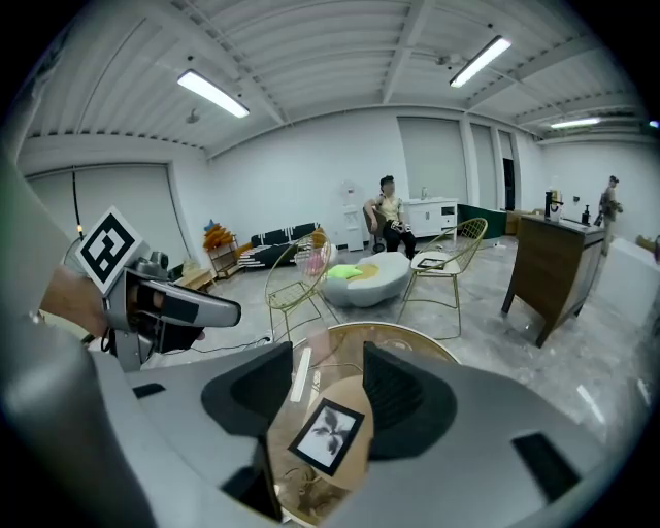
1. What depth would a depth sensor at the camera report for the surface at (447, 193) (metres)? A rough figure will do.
About 2.6 m.
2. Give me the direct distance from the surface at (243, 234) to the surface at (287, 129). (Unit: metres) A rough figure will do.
About 2.3 m.
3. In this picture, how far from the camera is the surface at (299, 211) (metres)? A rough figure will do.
About 2.9 m.
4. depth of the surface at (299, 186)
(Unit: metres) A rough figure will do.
About 2.7 m.
